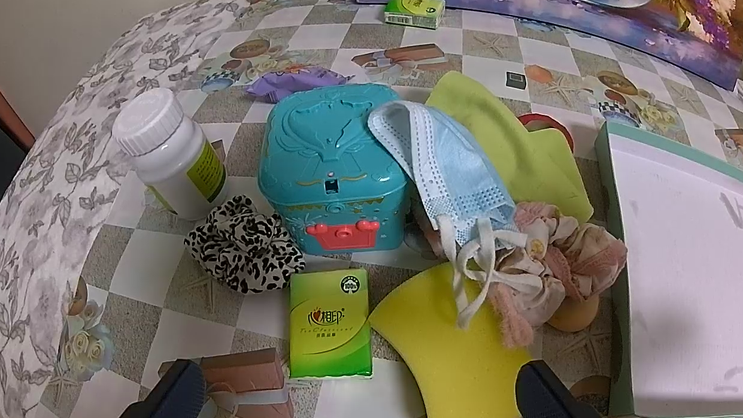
The true width of the green tissue pack at (331, 301) is 2 inches.
The distance between the lens and the green tissue pack at (331, 301) is 8 inches.
The segment joining the white bottle at (175, 158) and the black-and-white spotted scrunchie at (248, 250) has a length of 3 inches.
